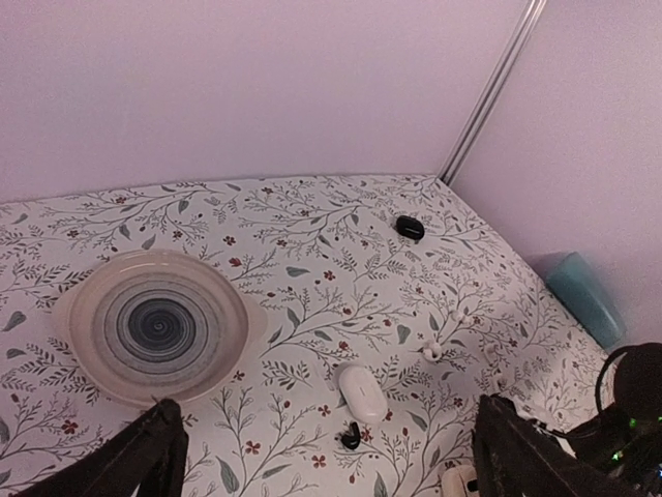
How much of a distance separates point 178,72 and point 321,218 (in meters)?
0.310

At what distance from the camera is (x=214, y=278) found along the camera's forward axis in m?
0.383

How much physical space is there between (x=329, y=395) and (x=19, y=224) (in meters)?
0.447

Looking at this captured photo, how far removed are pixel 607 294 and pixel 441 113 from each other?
0.545m

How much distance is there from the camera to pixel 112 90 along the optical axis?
364mm

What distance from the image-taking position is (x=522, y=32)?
633 mm

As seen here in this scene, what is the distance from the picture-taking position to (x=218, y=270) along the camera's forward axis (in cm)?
38.2

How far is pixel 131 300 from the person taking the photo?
329 mm

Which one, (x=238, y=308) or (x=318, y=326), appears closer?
(x=238, y=308)

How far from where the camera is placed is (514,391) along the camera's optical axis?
41.6 cm

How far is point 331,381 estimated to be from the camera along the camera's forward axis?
354 mm

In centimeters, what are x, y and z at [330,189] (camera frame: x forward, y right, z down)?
(64.3, 0.5, -9.9)

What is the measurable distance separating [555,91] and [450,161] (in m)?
0.332

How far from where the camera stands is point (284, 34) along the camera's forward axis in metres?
0.439

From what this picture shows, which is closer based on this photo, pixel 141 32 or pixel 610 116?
pixel 141 32

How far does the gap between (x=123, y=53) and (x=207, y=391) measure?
396 millimetres

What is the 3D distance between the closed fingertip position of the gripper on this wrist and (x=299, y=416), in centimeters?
24.9

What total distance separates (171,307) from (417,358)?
29.5 cm

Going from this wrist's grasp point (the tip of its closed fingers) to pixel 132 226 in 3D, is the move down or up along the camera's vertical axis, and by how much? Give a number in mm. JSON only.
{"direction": "up", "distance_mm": 75}

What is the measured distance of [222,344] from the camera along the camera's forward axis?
0.334 meters

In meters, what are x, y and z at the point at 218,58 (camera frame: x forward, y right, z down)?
(0.416, -0.147, -0.250)

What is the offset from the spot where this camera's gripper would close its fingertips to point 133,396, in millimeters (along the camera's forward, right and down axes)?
(164, -170, 81)

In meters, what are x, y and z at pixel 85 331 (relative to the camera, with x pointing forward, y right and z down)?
(0.279, -0.234, 0.085)

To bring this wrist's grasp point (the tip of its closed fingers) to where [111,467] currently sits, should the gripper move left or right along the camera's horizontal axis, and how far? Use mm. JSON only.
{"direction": "left", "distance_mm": 49}

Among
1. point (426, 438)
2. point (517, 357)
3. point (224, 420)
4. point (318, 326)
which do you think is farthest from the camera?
point (517, 357)

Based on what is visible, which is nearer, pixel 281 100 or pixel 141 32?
pixel 141 32

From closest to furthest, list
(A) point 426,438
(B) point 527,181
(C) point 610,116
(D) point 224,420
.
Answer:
1. (D) point 224,420
2. (A) point 426,438
3. (C) point 610,116
4. (B) point 527,181
